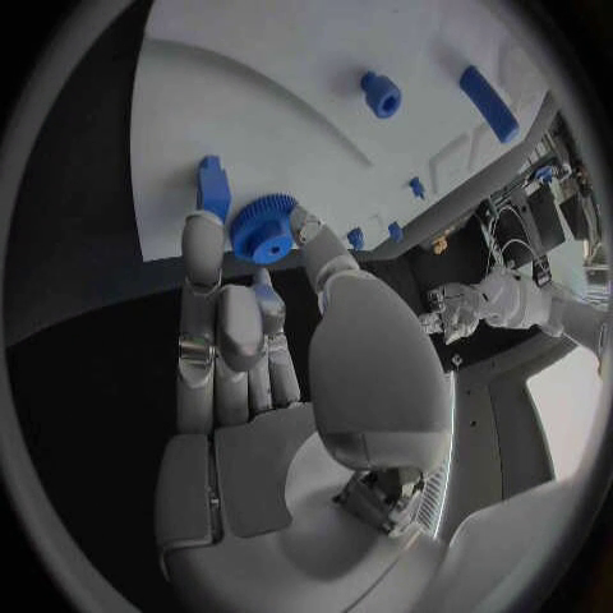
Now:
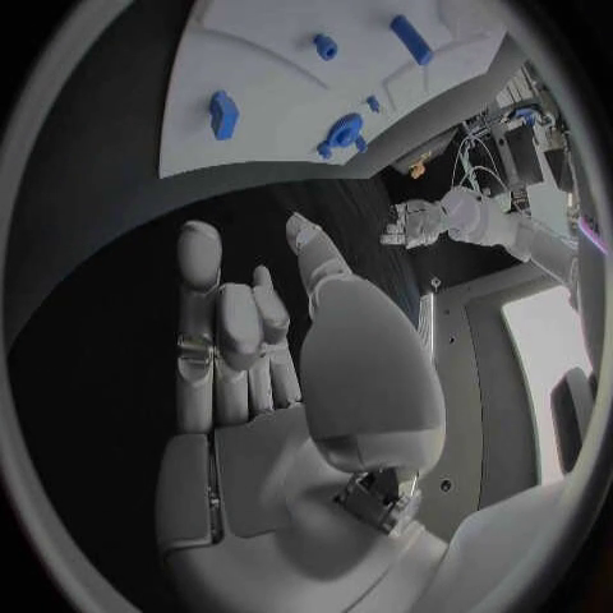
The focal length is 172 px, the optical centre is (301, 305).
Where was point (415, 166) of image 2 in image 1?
[438, 242]
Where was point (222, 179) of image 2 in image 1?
[229, 266]
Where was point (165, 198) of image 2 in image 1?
[155, 281]
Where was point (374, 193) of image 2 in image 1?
[398, 270]
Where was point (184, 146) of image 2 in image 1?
[165, 231]
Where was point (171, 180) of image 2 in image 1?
[160, 264]
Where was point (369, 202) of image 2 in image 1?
[393, 279]
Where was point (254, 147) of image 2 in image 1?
hidden
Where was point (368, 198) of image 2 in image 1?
[391, 275]
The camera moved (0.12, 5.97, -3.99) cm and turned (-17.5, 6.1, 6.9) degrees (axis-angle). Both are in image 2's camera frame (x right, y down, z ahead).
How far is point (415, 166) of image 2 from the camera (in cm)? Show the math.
Match in image 1: (438, 242)
Lens distortion: too large to triangulate
Depth ≈ 144.1 cm
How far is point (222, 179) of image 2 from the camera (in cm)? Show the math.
Match in image 1: (229, 266)
Lens distortion: too large to triangulate
Depth ≈ 18.9 cm
